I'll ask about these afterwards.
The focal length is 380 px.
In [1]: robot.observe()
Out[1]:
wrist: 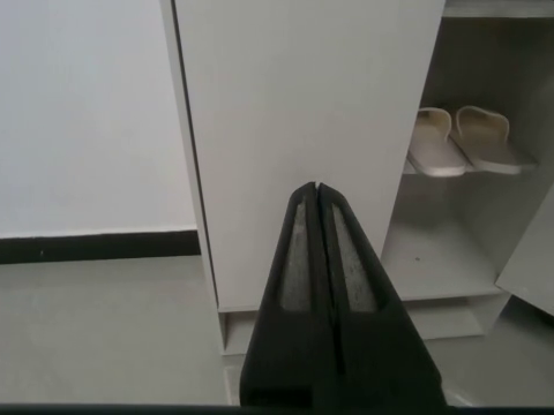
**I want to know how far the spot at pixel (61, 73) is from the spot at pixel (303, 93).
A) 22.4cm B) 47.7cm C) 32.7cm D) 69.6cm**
B

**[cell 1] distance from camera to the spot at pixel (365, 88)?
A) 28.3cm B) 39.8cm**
B

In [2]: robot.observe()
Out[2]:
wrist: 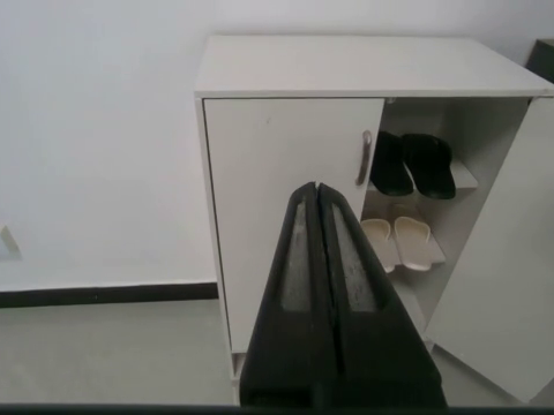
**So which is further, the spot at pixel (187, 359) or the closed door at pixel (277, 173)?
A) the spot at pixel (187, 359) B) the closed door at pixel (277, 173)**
A

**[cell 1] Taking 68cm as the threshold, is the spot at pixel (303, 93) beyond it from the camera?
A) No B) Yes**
A

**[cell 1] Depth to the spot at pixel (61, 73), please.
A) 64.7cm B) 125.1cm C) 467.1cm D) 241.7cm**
A

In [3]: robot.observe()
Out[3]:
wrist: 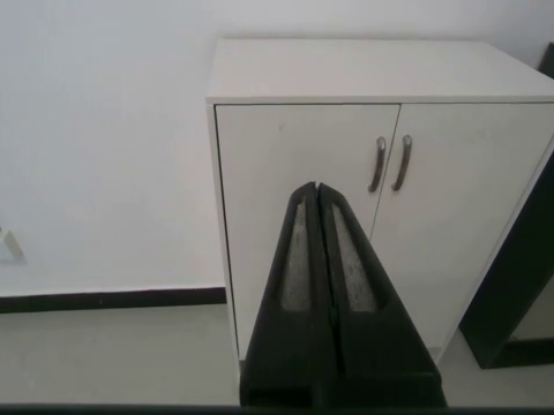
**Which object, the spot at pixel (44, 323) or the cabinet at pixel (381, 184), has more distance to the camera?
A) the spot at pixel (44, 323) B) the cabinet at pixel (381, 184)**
A

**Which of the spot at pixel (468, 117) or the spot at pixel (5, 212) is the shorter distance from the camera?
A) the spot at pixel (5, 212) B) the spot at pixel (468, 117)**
B

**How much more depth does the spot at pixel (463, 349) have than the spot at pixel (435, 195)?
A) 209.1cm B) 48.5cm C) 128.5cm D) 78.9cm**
B

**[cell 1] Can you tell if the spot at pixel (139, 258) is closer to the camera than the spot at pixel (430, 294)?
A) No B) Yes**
A

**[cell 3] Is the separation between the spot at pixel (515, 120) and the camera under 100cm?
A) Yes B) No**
A

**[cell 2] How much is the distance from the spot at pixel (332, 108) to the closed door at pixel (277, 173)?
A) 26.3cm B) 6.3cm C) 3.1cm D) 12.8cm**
D

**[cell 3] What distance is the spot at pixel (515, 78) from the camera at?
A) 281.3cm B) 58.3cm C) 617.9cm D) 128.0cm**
B

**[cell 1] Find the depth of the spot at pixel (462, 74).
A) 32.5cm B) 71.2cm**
B

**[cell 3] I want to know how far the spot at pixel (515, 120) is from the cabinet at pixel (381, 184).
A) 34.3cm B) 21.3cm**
B

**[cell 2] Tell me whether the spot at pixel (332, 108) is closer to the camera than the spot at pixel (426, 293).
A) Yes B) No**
A

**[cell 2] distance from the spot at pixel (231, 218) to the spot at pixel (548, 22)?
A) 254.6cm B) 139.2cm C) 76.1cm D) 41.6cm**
C

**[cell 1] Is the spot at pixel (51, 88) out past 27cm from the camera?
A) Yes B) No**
A

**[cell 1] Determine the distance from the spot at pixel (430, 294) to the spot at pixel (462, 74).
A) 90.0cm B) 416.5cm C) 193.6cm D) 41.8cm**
D

